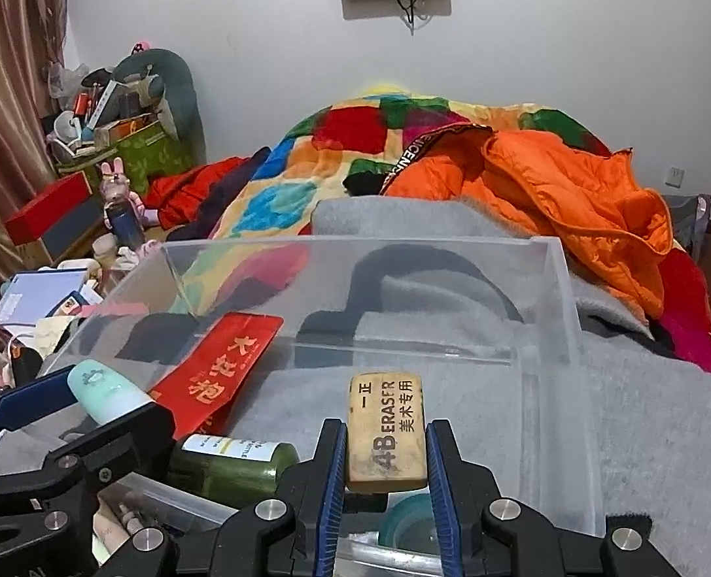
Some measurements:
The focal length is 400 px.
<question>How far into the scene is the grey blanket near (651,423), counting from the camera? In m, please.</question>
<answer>0.168 m.</answer>
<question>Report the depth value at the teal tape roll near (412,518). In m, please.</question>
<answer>0.142 m.</answer>
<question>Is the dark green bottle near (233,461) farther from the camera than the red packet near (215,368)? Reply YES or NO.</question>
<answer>NO.</answer>
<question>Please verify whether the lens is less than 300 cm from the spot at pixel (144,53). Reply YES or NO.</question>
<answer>YES.</answer>
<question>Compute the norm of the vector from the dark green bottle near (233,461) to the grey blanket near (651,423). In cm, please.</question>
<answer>21.3 cm.</answer>
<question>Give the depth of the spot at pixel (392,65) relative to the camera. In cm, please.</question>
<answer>146.8 cm.</answer>
